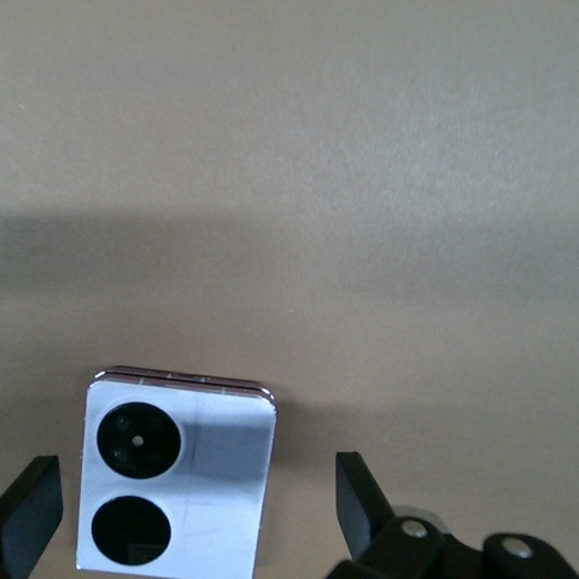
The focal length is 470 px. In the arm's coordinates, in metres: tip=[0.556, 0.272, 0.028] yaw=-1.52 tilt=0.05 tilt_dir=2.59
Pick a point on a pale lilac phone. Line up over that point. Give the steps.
Pale lilac phone: at (204, 471)
Going straight down, the gripper lands at: (202, 441)
Offset right in the image ≈ 0.000 m
Offset up in the image ≈ -0.013 m
Image right, in the arm's axes = (cos(yaw), sin(yaw)) = (cos(-1.52), sin(-1.52)) = (0.051, -0.999)
Image up, in the arm's axes = (-sin(yaw), cos(yaw)) = (0.999, 0.051)
Move = offset right × image right + offset up × image up = 0.000 × (0.051, -0.999) + (-0.013) × (0.999, 0.051) = (-0.013, -0.001) m
Goal = tip + move = (0.556, 0.272) + (-0.013, -0.001) = (0.543, 0.271) m
Length of the move = √((-0.013)² + (-0.001)²) = 0.013 m
Lined up already (within 0.02 m)? 0.013 < 0.02, so yes
